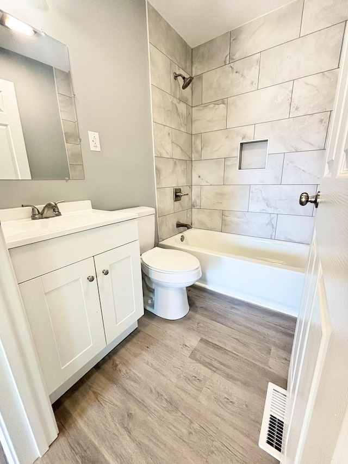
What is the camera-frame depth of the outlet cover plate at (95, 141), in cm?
137.8
